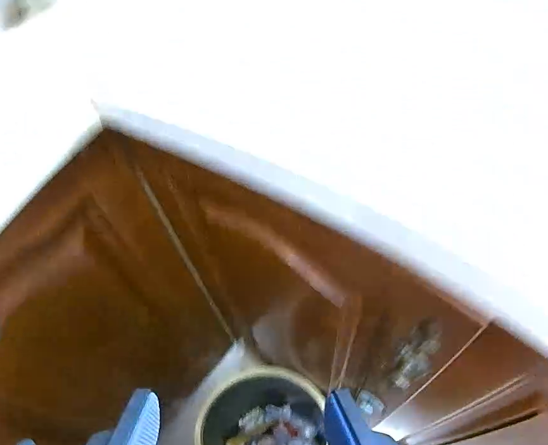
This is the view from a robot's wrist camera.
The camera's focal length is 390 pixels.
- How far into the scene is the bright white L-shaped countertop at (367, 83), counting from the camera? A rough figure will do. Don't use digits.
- Twenty-three centimetres
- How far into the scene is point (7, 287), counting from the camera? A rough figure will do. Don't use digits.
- Thirty centimetres
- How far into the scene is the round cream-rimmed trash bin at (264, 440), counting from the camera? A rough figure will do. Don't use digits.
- Sixty-six centimetres
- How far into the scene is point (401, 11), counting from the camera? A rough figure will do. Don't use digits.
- Thirty centimetres
